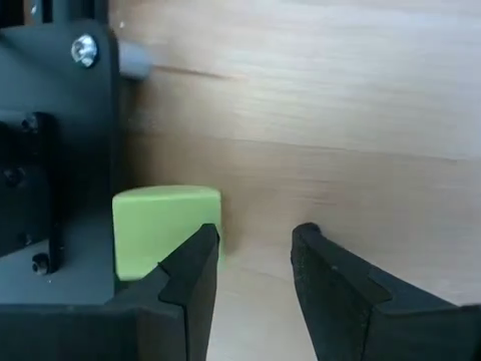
How do I reposition the tool tip sideways and up or down so it's aimed at the light green block at pixel column 163, row 233, in mm? Just the number. Count right and down as positive.
Answer:
[-28, -5]
